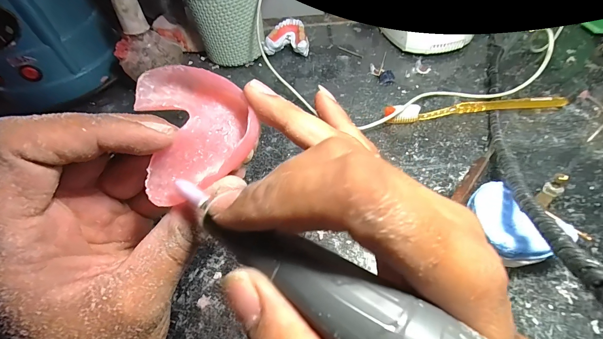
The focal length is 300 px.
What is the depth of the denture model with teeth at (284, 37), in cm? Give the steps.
Edges: (262, 42), (309, 42)
Real span across the line of sight ≈ 6.9 cm
Apparent span = 309 - 262 = 47 px
Depth = focal length × real span / apparent span = 300 × 6.9 / 47 = 44.0 cm
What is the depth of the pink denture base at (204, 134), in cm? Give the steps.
Edges: (171, 65), (171, 206)
Real span across the line of sight ≈ 6.5 cm
Apparent span = 206 - 65 = 141 px
Depth = focal length × real span / apparent span = 300 × 6.5 / 141 = 13.8 cm
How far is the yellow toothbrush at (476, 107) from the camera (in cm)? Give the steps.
Edges: (384, 115), (567, 99)
Real span across the line of sight ≈ 20.3 cm
Apparent span = √((567 - 384)² + (115 - 99)²) = 184 px
Depth = focal length × real span / apparent span = 300 × 20.3 / 184 = 33.1 cm
